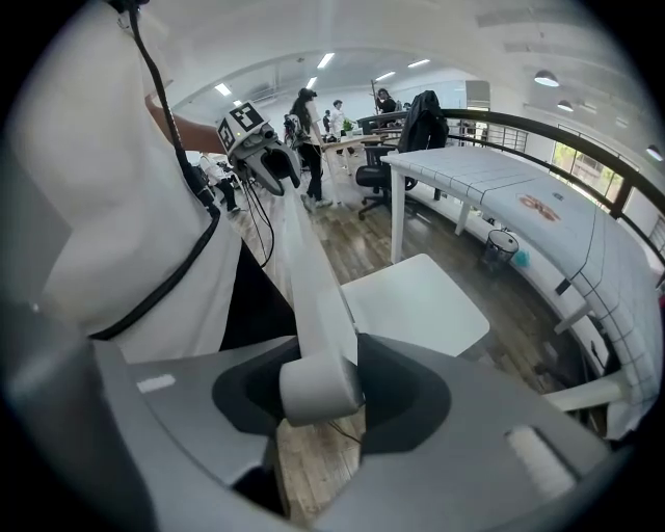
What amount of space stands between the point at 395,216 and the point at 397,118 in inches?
65.86

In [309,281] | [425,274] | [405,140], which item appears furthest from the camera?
[405,140]

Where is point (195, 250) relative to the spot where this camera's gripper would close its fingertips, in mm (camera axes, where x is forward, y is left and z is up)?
(64, 174, 65)

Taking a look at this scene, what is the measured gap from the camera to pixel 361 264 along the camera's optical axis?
4.149 ft

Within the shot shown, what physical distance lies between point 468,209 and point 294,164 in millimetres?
1390

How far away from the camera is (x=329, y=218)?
1.91 metres

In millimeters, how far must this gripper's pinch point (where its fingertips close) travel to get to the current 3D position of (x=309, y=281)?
41

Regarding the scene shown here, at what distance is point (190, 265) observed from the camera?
0.16 metres

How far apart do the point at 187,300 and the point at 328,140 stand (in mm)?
2161

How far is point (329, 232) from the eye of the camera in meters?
1.70

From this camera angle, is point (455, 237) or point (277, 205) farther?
point (277, 205)

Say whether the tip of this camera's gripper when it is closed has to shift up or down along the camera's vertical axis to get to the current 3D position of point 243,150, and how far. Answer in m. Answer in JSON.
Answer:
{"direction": "up", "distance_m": 0.263}

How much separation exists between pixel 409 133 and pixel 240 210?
342.9cm

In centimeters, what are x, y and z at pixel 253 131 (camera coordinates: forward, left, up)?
(22.4, 14.6, 23.7)

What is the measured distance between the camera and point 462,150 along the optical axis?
25.27 inches

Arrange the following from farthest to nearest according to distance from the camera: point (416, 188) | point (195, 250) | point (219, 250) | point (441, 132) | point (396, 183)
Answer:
point (416, 188)
point (441, 132)
point (396, 183)
point (219, 250)
point (195, 250)

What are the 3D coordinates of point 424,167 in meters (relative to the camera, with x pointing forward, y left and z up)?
(0.486, -0.343, 0.342)

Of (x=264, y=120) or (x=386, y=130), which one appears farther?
(x=386, y=130)

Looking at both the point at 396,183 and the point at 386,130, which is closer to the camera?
the point at 396,183

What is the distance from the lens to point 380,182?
1348 millimetres

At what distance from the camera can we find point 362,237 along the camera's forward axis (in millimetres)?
1503

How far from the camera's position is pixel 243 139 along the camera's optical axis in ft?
0.74

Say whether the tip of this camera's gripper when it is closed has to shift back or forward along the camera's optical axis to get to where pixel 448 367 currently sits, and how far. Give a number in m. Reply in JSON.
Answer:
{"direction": "back", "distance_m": 0.059}

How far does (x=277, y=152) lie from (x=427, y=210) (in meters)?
1.74

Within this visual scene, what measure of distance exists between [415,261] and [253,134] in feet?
2.25

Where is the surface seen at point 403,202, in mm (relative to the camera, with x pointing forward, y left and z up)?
(807, -401, 323)

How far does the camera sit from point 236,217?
2.90 metres
